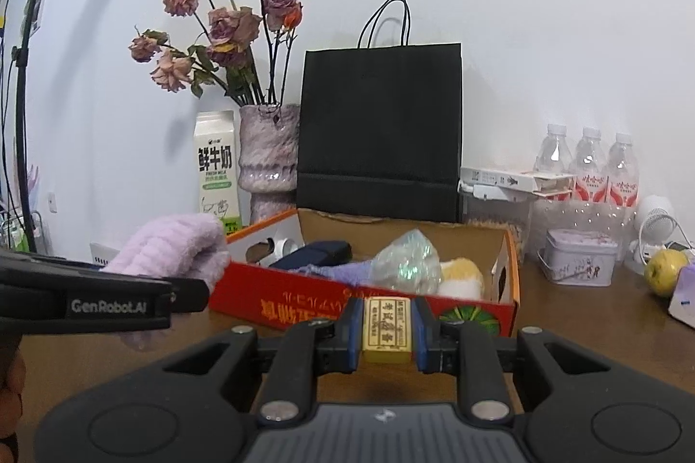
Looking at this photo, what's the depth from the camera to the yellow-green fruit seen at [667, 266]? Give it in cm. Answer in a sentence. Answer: Along the camera's viewing axis, the yellow-green fruit seen at [667, 266] is 37.0 cm out.
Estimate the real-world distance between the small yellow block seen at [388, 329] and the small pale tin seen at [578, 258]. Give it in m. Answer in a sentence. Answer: Taking depth into account, the small yellow block seen at [388, 329] and the small pale tin seen at [578, 258] are 0.425 m apart.
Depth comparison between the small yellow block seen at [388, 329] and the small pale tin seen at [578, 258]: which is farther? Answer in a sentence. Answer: Between the small yellow block seen at [388, 329] and the small pale tin seen at [578, 258], the more distant from the lens is the small pale tin.
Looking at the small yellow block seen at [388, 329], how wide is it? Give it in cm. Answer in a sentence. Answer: From the image, the width of the small yellow block seen at [388, 329] is estimated at 1.5 cm.
